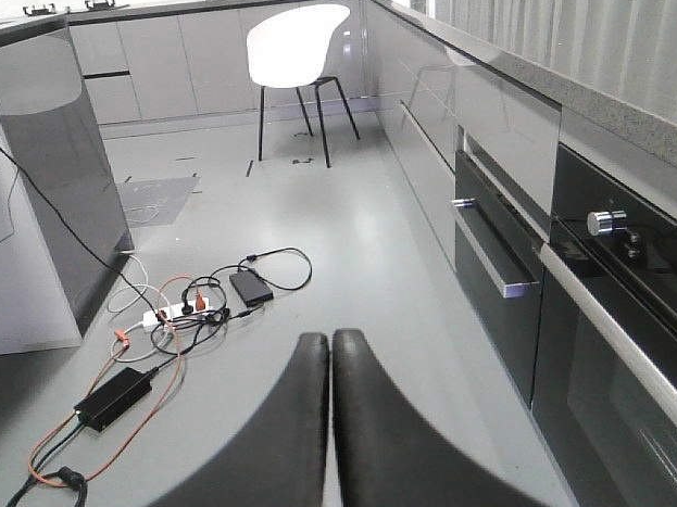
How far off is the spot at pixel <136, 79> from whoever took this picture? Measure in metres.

It's 3.600 m away.

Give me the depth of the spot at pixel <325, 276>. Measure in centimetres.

Estimated at 191.5 cm.

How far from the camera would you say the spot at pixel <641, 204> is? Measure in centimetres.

The depth is 63.1 cm.

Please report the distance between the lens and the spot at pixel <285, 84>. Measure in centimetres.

It's about 274.3 cm away.

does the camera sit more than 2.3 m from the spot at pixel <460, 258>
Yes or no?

no

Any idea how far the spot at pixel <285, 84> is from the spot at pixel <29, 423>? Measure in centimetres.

Looks like 195.7 cm.

